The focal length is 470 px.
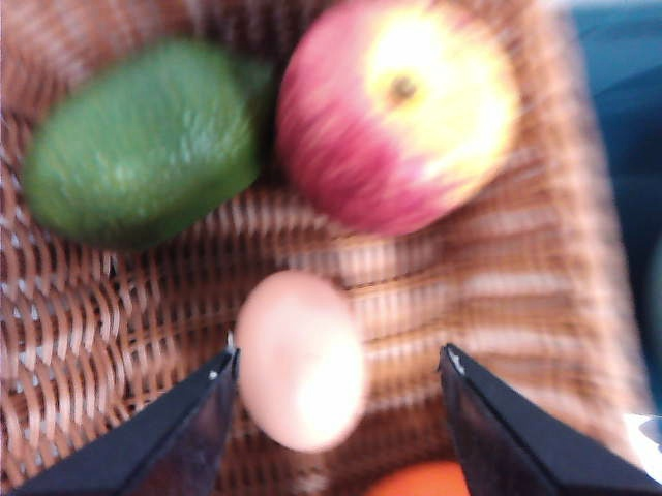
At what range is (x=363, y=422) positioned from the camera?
18.6cm

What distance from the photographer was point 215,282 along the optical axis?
0.594ft

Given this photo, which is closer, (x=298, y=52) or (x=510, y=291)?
(x=298, y=52)

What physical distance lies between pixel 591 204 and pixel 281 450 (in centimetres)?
14.0

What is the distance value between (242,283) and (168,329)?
0.105ft

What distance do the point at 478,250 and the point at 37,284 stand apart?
0.15m

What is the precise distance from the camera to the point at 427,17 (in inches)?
5.17

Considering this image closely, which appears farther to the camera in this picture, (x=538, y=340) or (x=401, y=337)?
(x=401, y=337)

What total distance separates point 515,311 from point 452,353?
2.32 inches

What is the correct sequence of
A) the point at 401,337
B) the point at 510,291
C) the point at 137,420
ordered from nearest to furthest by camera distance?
the point at 137,420
the point at 510,291
the point at 401,337

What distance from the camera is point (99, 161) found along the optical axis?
0.13 m

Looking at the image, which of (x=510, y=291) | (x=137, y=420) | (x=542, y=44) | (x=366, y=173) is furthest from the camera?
(x=510, y=291)

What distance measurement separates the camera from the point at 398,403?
0.618 ft

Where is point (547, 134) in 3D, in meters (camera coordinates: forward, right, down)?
(0.149, 0.064, -0.036)

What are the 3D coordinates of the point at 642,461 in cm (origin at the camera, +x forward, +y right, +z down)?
(14.1, 9.0, 6.4)

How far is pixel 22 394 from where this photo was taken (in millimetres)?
136

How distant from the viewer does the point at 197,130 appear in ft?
0.44

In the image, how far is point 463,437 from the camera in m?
0.11

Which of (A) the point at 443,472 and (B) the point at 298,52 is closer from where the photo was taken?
(B) the point at 298,52

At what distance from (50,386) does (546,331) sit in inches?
6.28

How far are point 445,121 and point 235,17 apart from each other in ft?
0.28

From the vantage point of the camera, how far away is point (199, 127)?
13.4 centimetres

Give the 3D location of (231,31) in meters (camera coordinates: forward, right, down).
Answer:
(0.163, -0.039, -0.075)
